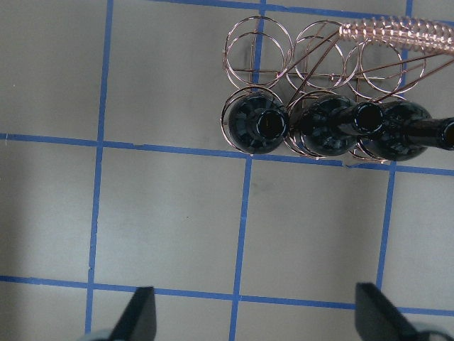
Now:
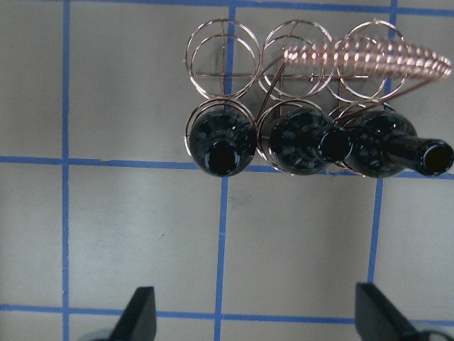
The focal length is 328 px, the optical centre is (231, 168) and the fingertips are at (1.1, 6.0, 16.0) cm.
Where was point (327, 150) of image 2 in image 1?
[362, 122]
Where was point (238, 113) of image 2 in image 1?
[273, 97]
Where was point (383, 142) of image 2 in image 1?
[404, 126]
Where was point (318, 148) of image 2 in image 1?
[354, 121]
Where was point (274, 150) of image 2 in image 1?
[305, 133]
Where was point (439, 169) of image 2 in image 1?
out of view
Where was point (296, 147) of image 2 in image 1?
[327, 127]
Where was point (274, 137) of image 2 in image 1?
[304, 122]
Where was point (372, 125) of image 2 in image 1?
[392, 113]
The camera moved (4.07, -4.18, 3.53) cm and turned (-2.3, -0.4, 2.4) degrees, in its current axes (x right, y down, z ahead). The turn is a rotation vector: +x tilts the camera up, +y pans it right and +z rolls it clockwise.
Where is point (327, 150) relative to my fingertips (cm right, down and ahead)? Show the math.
Match in image 1: (362, 122)
Lens distortion: small
Corrected for the turn = (362, 122) rotated by (2.3, 0.4, -2.4) degrees = (363, 103)
Shift in y = 103 − 150 = -47 px
Pixels from centre = 103 − 168 = -65 px
Depth = (focal length × move down − pixels from centre × move ahead) ÷ shift = (328 × (-4.18) − (-65) × 3.53) ÷ (-47) = (-1371.04 − (-229.45)) ÷ (-47) = -1141.59 ÷ (-47) = 24.3 cm
Right of the camera = (x − centre x) × depth ÷ focal length = (327 − 231) × 24.3 ÷ 328 = 7.1 cm
Down from the camera = (y − centre y) × depth ÷ focal length = (150 − 168) × 24.3 ÷ 328 = -1.3 cm
From the fingertips = (right, down, depth) − fingertips = (7.1, -1.3, 24.3) − (1.1, 6.0, 16.0) = (6.0, -7.3, 8.3) cm
Between the fingers? no
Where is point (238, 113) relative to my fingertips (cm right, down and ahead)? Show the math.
Match in image 1: (273, 97)
Lens distortion: small
Corrected for the turn = (273, 97) rotated by (2.3, 0.4, -2.4) degrees = (272, 81)
Shift in x = 272 − 238 = 34 px
Pixels from centre = 272 − 231 = 41 px
Depth = (focal length × move right − pixels from centre × move ahead) ÷ shift = (328 × 4.07 − 41 × 3.53) ÷ 34 = (1334.96 − 144.73) ÷ 34 = 1190.23 ÷ 34 = 35.0 cm
Right of the camera = (x − centre x) × depth ÷ focal length = (238 − 231) × 35.0 ÷ 328 = 0.7 cm
Down from the camera = (y − centre y) × depth ÷ focal length = (113 − 168) × 35.0 ÷ 328 = -5.9 cm
From the fingertips = (right, down, depth) − fingertips = (0.7, -5.9, 35.0) − (1.1, 6.0, 16.0) = (-0.4, -11.9, 19.0) cm
Between the fingers? no
